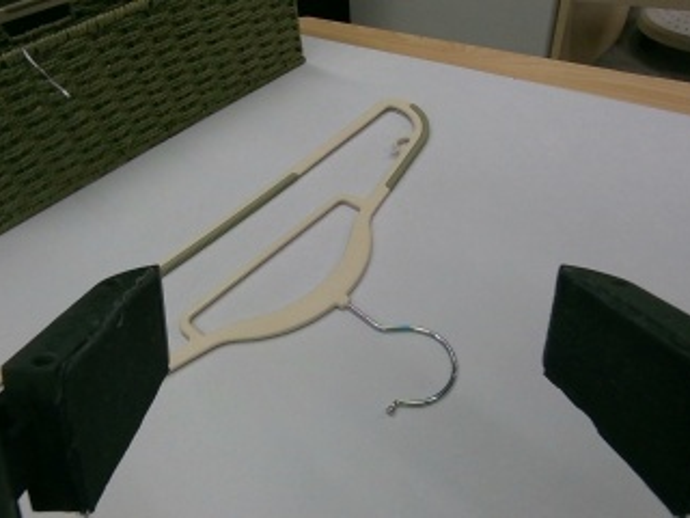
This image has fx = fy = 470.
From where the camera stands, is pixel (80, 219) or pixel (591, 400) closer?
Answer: pixel (591, 400)
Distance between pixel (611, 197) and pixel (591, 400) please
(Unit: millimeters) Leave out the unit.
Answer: 274
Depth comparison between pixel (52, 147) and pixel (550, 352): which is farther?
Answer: pixel (52, 147)
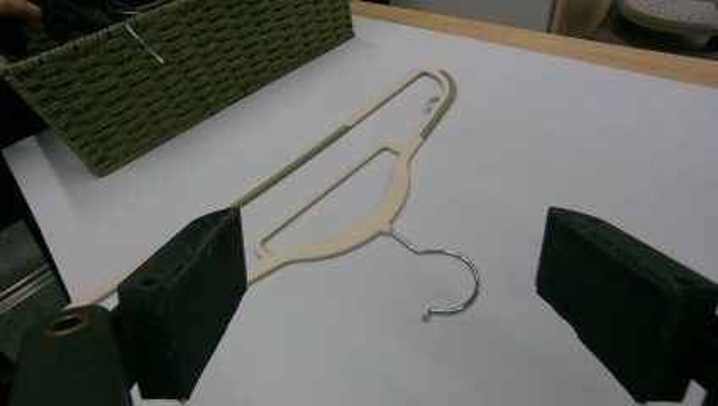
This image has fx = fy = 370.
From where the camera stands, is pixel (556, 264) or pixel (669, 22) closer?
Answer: pixel (556, 264)
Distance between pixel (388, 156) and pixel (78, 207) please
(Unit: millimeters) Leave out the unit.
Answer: 299
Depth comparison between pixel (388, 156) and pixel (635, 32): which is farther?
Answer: pixel (635, 32)
